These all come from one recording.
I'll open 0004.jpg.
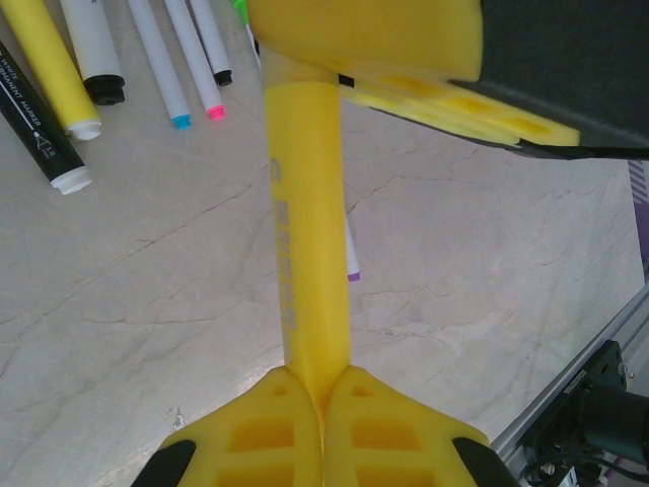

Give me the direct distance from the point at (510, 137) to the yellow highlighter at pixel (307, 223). about 52 millimetres
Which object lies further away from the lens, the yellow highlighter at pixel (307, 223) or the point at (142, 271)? the point at (142, 271)
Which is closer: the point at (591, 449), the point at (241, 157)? the point at (241, 157)
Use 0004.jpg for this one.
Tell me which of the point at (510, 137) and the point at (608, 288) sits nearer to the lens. the point at (510, 137)
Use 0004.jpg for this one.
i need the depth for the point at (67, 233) about 175 millimetres
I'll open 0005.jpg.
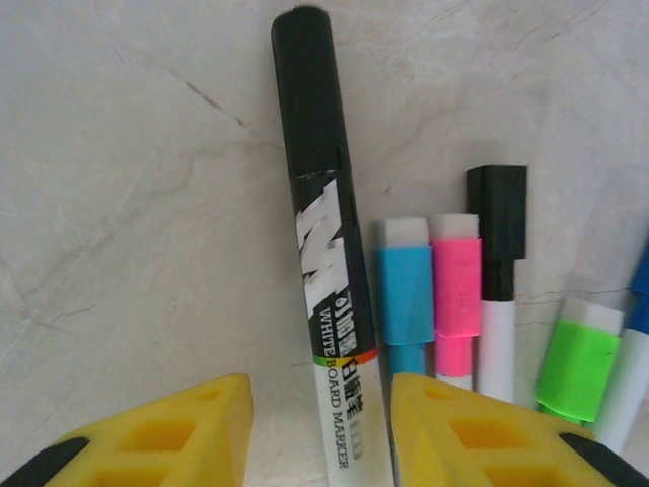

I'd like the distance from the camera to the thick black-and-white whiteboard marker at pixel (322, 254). about 90 millimetres
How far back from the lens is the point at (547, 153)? about 113 millimetres
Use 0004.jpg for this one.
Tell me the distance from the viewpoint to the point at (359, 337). about 264 millimetres
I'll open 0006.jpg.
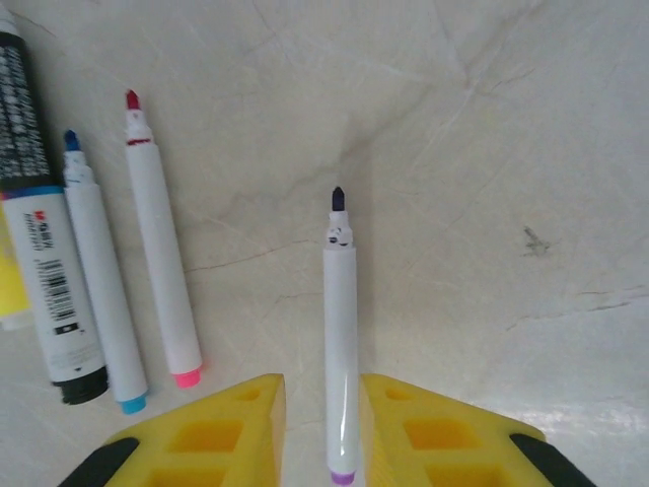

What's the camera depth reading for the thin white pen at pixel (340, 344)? about 116 millimetres
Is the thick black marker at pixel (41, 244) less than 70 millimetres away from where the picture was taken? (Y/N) N
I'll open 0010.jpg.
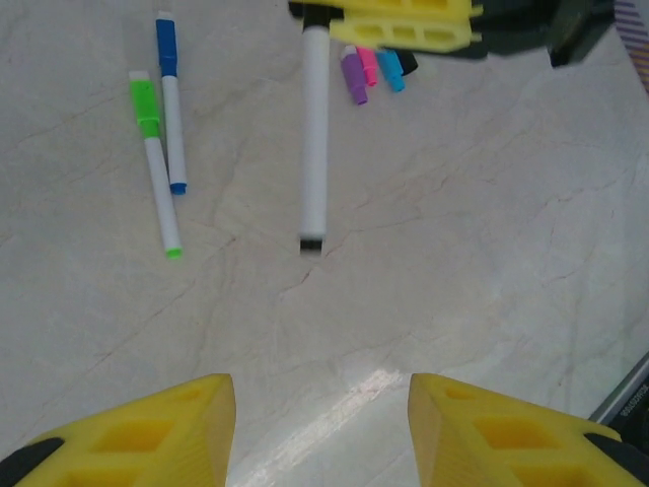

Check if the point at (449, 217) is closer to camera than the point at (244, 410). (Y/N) N
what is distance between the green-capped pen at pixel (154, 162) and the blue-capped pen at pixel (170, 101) about 40 millimetres
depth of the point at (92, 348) about 218 millimetres
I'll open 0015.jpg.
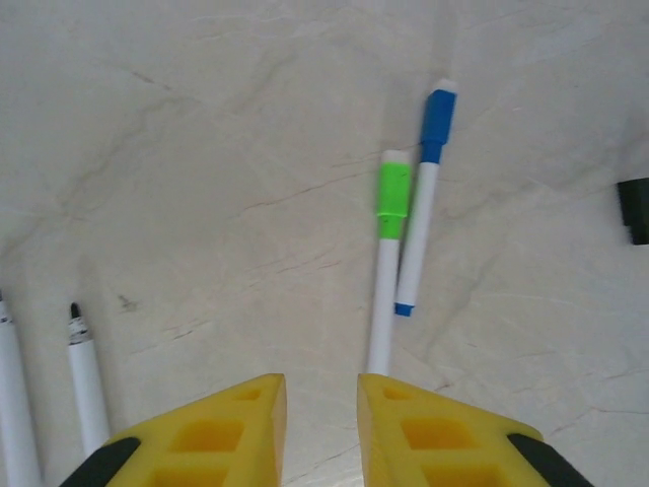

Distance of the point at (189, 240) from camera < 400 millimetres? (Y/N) Y
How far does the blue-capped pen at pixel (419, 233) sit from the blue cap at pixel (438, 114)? about 57 millimetres
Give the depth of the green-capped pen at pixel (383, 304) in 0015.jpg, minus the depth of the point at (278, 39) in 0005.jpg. 88 millimetres
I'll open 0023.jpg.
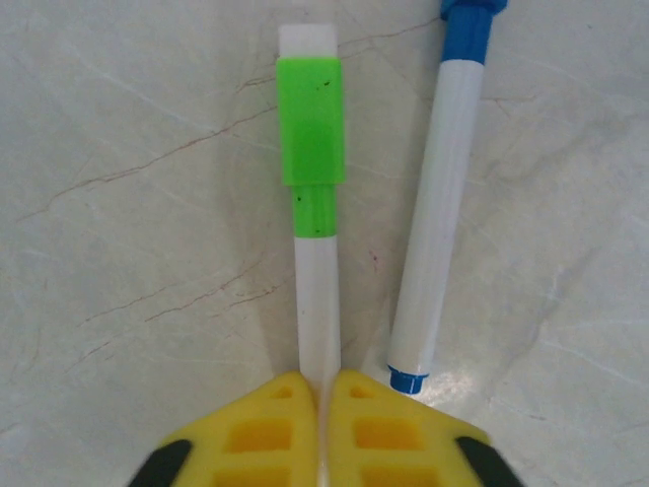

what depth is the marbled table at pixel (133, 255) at about 86 millimetres
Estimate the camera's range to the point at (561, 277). about 100 millimetres
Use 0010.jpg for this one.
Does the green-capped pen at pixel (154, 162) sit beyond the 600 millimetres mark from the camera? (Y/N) N
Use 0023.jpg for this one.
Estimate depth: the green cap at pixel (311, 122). about 77 millimetres
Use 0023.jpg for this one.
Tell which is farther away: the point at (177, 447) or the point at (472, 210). the point at (472, 210)
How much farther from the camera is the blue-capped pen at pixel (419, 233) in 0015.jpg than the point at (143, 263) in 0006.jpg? 61 millimetres
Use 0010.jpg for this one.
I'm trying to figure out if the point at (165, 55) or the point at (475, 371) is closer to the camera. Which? the point at (165, 55)
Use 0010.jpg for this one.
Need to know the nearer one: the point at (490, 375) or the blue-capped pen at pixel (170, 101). the blue-capped pen at pixel (170, 101)
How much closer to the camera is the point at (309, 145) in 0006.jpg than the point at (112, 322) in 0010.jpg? 112 millimetres
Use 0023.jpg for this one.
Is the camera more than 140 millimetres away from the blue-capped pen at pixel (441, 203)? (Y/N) N
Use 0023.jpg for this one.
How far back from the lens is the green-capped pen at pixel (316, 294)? about 85 millimetres
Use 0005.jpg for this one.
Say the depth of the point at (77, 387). about 98 millimetres
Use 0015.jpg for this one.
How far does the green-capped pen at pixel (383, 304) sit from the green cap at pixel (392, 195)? about 50 millimetres
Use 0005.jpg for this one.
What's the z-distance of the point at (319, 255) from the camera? about 90 millimetres
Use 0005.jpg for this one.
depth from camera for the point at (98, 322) about 98 millimetres
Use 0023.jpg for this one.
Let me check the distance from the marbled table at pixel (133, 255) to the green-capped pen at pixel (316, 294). about 41 millimetres
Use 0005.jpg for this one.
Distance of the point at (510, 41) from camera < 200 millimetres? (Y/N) Y
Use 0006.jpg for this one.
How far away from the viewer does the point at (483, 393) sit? about 116 millimetres
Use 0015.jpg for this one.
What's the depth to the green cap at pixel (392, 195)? about 182 millimetres
